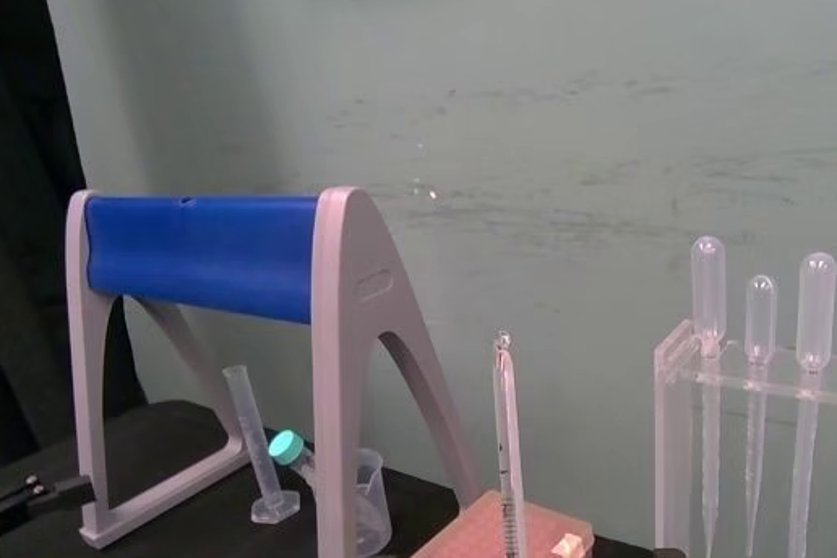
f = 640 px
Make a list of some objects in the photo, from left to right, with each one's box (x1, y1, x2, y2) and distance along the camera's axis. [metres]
tube with teal cap: [269, 430, 315, 487], 0.428 m
plastic transfer pipette: [745, 274, 777, 558], 0.285 m

